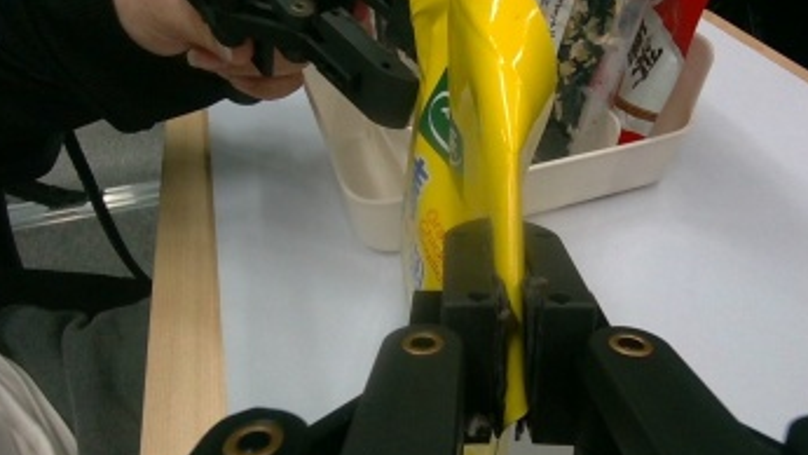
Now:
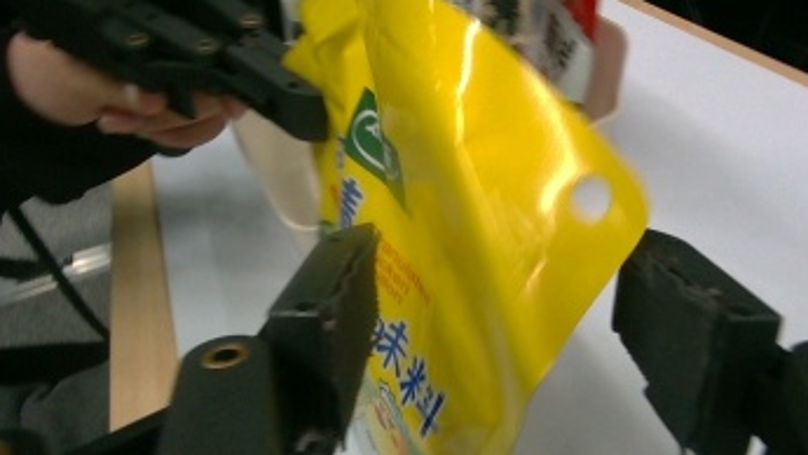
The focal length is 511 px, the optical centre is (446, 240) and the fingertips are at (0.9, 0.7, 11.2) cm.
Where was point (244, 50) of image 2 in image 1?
[339, 19]
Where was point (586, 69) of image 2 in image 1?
[671, 79]
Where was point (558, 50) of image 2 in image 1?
[641, 55]
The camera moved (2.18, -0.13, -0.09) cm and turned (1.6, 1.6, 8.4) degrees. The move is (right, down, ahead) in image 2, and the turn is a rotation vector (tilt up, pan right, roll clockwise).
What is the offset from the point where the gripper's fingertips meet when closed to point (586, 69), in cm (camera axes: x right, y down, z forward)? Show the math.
Match in image 1: (671, 79)
Lens distortion: small
Without the rotation = (671, 79) rotated by (-1.6, -1.6, -8.4) degrees = (628, 67)
Shift in x = 628 − 586 = 42 px
Pixels from centre = 628 − 446 = 182 px
Depth = (focal length × move right − pixels from centre × move ahead) ÷ shift = (511 × 2.18 − 182 × (-0.09)) ÷ 42 = (1113.98 − (-16.38)) ÷ 42 = 1130.36 ÷ 42 = 26.9 cm
Right of the camera = (x − centre x) × depth ÷ focal length = (586 − 446) × 26.9 ÷ 511 = 7.4 cm
Down from the camera = (y − centre y) × depth ÷ focal length = (69 − 240) × 26.9 ÷ 511 = -9.0 cm
Offset = (right, down, depth) − fingertips = (7.4, -9.0, 26.9) − (0.9, 0.7, 11.2) = (6.5, -9.7, 15.7) cm
Between the fingers? no
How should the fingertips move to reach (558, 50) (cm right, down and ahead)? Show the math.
Match in image 1: (641, 55)
Lens distortion: small
Without the rotation = (641, 55) rotated by (-1.6, -1.6, -8.4) degrees = (596, 48)
Shift in x = 596 − 558 = 38 px
Pixels from centre = 596 − 446 = 150 px
Depth = (focal length × move right − pixels from centre × move ahead) ÷ shift = (511 × 2.18 − 150 × (-0.09)) ÷ 38 = (1113.98 − (-13.5)) ÷ 38 = 1127.48 ÷ 38 = 29.7 cm
Right of the camera = (x − centre x) × depth ÷ focal length = (558 − 446) × 29.7 ÷ 511 = 6.5 cm
Down from the camera = (y − centre y) × depth ÷ focal length = (50 − 240) × 29.7 ÷ 511 = -11.0 cm
Offset = (right, down, depth) − fingertips = (6.5, -11.0, 29.7) − (0.9, 0.7, 11.2) = (5.6, -11.7, 18.5) cm
Between the fingers? no
